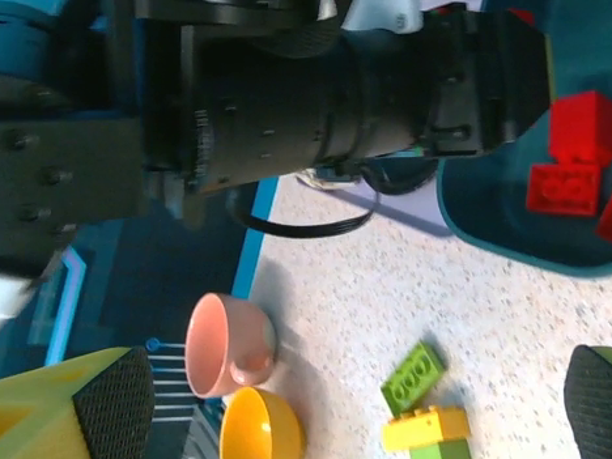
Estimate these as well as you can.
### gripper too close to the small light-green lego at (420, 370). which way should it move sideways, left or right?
left

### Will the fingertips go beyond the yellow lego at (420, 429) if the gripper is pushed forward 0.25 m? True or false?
True.

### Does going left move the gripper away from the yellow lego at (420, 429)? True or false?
True.

